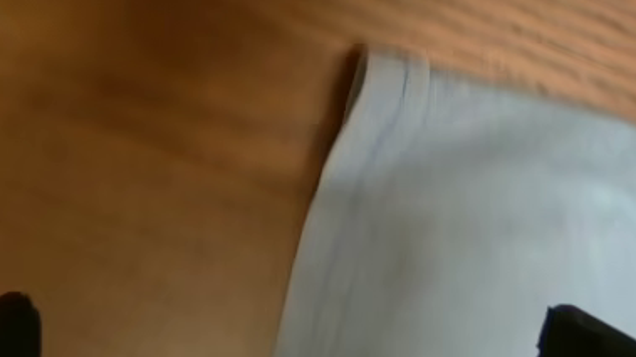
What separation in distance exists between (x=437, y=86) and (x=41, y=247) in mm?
109

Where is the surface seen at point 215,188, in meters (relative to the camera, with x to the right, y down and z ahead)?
(-0.026, 0.002, 0.137)

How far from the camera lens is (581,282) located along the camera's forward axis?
0.467 ft

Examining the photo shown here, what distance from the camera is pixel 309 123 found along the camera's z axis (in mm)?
133

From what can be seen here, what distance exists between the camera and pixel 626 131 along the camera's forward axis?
134mm

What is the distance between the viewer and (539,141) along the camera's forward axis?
0.135 m

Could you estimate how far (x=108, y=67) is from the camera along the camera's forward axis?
0.428ft

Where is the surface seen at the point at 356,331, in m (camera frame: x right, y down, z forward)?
(0.010, 0.039, 0.145)

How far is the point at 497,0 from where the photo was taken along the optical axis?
0.128m

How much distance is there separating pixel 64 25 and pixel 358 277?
0.316 ft

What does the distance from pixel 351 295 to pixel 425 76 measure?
58mm

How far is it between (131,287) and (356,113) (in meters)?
0.074

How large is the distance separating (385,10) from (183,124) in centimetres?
5.6

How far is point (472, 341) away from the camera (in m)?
0.146

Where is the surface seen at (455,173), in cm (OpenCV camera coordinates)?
(3.4, -0.1, 13.6)

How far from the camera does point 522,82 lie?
132 mm

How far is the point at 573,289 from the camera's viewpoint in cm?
14.3

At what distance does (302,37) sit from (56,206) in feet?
0.250
